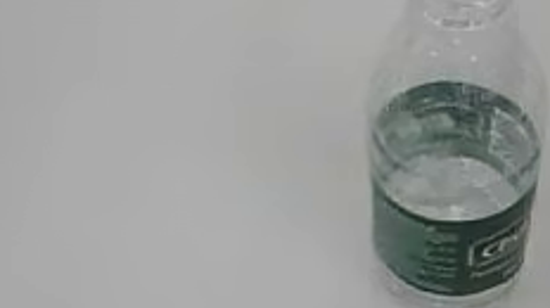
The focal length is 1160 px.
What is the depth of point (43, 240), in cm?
47.9
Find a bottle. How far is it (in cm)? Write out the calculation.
Pixel: (456, 131)
Edges: (371, 113), (544, 113)
Size in the image = 544 - 371 = 173 px
Actual size ≈ 5.6 cm
Distance from the camera = focal length * actual size / size in the image = 1160 * 5.6 / 173 = 37.5 cm
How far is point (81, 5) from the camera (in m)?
0.548
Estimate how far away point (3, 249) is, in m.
0.477
